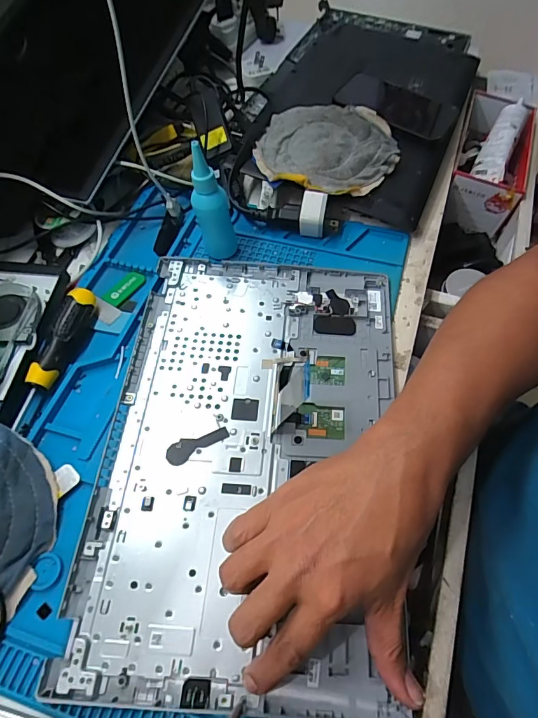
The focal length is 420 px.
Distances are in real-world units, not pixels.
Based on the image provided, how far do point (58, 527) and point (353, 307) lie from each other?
12.37 inches

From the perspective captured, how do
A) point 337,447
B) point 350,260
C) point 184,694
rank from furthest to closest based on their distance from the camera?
point 350,260 → point 337,447 → point 184,694

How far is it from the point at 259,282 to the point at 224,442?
171 mm

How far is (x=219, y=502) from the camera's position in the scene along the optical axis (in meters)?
0.34

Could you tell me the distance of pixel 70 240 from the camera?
1.631 feet

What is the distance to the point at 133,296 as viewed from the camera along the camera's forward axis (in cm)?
45.6

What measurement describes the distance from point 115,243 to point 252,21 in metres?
0.52

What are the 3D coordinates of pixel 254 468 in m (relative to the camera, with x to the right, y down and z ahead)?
(-0.011, 0.089, 0.347)

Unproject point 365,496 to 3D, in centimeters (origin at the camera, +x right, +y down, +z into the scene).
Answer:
(6.0, 8.3, 25.5)

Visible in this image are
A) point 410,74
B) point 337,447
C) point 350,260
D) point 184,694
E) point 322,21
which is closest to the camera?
point 184,694

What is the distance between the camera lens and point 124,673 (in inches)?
11.36

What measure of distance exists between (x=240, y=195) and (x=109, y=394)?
0.916 feet

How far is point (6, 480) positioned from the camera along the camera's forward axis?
0.35 meters

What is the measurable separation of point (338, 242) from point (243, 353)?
174 mm

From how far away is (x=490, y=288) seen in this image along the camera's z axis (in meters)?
0.34

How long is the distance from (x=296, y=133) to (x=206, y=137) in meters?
0.11

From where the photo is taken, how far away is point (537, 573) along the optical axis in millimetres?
258

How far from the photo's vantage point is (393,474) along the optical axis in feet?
0.84

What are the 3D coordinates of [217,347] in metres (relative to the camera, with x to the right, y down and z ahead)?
(-0.047, -0.011, 0.402)

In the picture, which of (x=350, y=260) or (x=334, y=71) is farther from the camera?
(x=334, y=71)

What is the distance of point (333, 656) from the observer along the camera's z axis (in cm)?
28.3

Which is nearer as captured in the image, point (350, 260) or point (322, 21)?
point (350, 260)

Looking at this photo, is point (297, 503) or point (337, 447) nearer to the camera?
point (297, 503)
